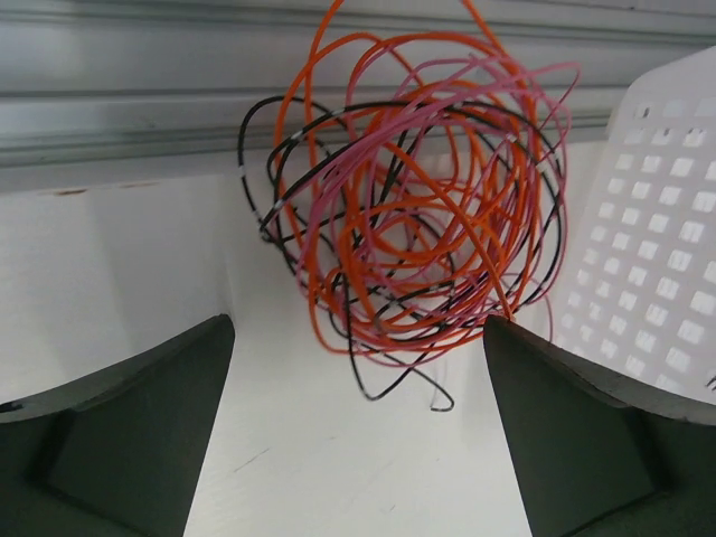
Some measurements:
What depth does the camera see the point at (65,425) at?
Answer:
approx. 6.8 cm
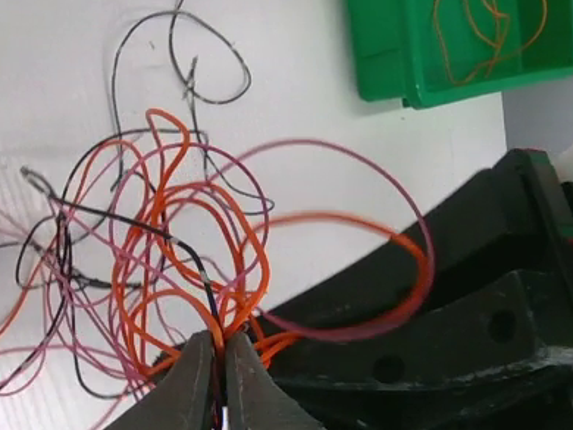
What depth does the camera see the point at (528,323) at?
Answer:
approx. 13.5 cm
